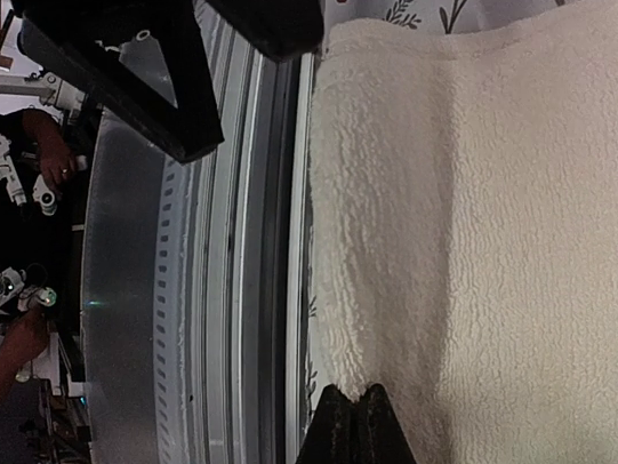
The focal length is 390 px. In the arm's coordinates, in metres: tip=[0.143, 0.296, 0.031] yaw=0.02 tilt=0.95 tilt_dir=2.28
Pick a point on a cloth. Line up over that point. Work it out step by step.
Cloth: at (377, 324)
Spot straight below the gripper: (405, 382)
Gap right in the image ≈ 0.008 m, ignoring height (the point only appears left of the landing spot because of the viewpoint)
Gap up in the image ≈ 0.021 m
Image right, in the arm's axes = (cos(yaw), sin(yaw)) = (cos(0.02), sin(0.02)) = (1.000, 0.020)
Image up, in the arm's axes = (-sin(yaw), cos(yaw)) = (-0.020, 1.000)
Move = gap right × image right + gap up × image up = 0.008 × (1.000, 0.020) + 0.021 × (-0.020, 1.000) = (0.008, 0.021) m
New position = tip + move = (0.143, 0.296) + (0.008, 0.021) = (0.151, 0.317) m
Distance to move = √(0.008² + 0.021²) = 0.022 m
Already lined up (within 0.02 m)? 0.022 ≥ 0.02, so no
